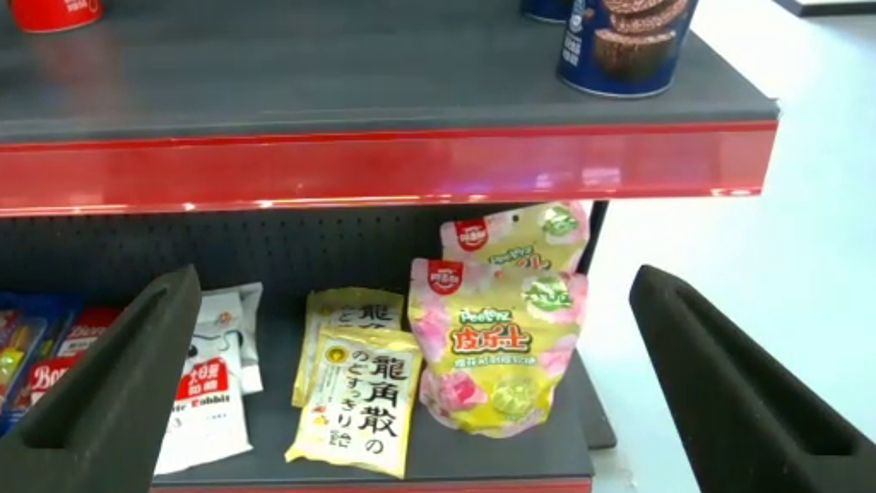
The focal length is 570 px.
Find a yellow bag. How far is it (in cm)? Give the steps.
Position in the image: (355, 418)
Endpoints: (311, 391), (411, 406)
Apparent size = √((411 - 311)² + (406 - 391)²) = 101 px
Actual size ≈ 11.9 cm
Distance from the camera = focal length · actual size / apparent size = 570 · 11.9 / 101 = 67.2 cm
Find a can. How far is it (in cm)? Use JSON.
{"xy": [628, 31], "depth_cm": 30.1}
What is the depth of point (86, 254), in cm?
77.1
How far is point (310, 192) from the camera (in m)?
0.32
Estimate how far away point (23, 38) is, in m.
0.45
